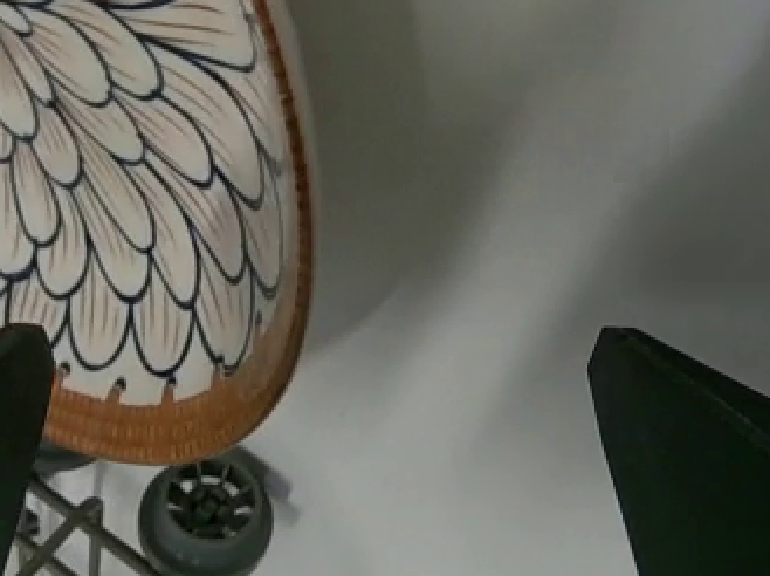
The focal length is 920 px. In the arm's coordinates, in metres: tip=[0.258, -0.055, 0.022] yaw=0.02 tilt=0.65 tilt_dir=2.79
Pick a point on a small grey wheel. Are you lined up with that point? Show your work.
Small grey wheel: pixel (204, 518)
Going straight down, the gripper lands at: (420, 238)
Offset right in the image ≈ -0.045 m
Offset up in the image ≈ -0.098 m
Image right, in the arm's axes = (cos(yaw), sin(yaw)) = (cos(0.02), sin(0.02)) = (1.000, 0.020)
Image up, in the arm's axes = (-sin(yaw), cos(yaw)) = (-0.020, 1.000)
Move = offset right · image right + offset up · image up = -0.045 · (1.000, 0.020) + (-0.098) · (-0.020, 1.000) = (-0.043, -0.099) m
Target = tip + move = (0.258, -0.055) + (-0.043, -0.099) = (0.215, -0.154) m
Length of the move = √((-0.043)² + (-0.099)²) = 0.108 m
Lined up (within 0.02 m)? 0.108 ≥ 0.02, so no
